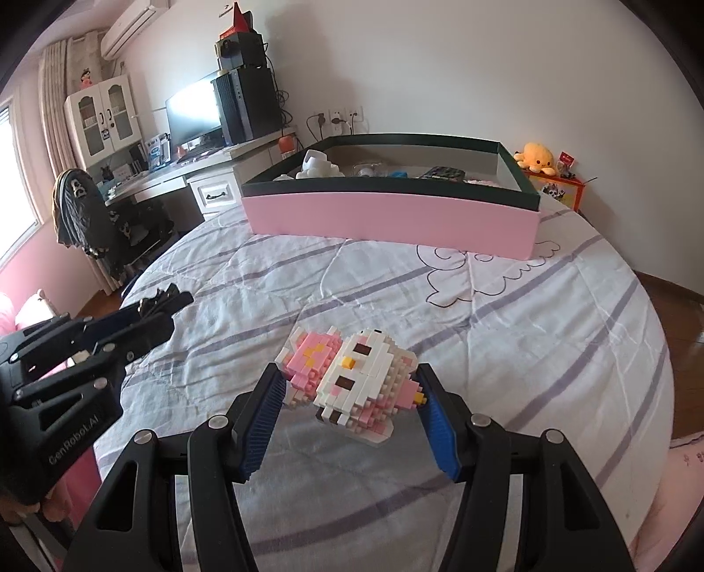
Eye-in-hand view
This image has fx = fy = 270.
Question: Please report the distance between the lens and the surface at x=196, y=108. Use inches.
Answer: 42.4 inches.

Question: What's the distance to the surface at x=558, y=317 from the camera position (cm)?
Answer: 13.8 centimetres.

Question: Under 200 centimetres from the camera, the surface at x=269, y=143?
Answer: Yes.

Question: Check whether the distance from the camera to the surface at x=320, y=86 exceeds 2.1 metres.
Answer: No.

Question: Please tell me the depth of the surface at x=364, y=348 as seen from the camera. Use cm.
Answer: 10.1 centimetres.

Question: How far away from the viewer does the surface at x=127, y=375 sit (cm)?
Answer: 15.1 centimetres.

